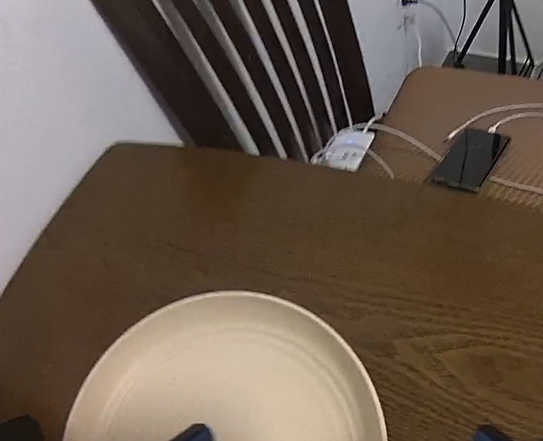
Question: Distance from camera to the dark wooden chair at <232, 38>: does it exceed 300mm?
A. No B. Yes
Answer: B.

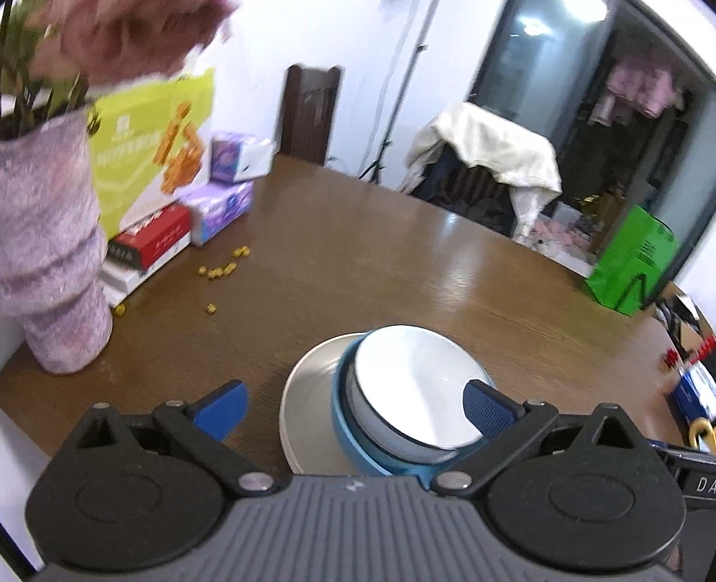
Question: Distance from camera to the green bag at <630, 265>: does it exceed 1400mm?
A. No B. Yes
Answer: A.

